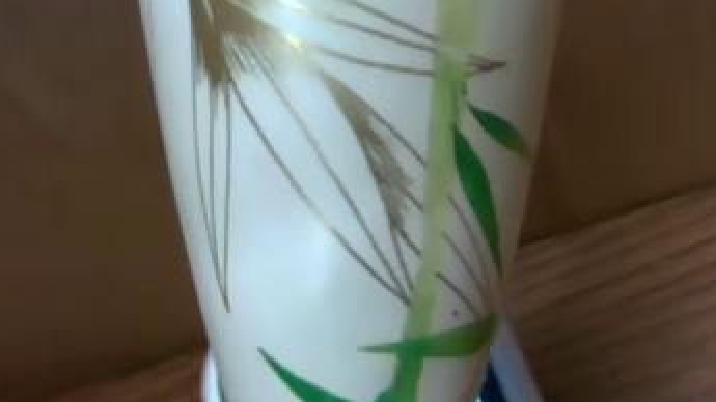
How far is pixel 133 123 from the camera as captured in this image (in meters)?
0.220

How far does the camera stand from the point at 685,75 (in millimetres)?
220

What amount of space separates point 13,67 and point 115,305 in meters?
0.124

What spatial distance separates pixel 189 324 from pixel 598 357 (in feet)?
0.567

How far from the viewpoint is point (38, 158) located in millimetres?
229

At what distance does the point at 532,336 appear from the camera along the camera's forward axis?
0.814ft

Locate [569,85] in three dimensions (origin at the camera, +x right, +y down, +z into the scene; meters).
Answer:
(0.069, -0.038, 0.219)

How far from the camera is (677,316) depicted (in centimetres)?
23.0

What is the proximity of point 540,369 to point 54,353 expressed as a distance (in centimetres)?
22.0

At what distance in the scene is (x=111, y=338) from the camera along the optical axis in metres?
0.307

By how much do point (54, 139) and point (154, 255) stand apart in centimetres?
6.6

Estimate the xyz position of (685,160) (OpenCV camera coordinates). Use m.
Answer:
(0.120, -0.015, 0.247)

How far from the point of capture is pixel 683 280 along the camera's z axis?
23.6 centimetres

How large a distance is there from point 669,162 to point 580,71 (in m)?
0.060

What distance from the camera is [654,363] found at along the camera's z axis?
8.82 inches

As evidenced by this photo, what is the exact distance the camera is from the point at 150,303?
0.957 feet

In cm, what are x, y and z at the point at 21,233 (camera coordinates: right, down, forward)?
(-12.9, 1.2, 25.6)
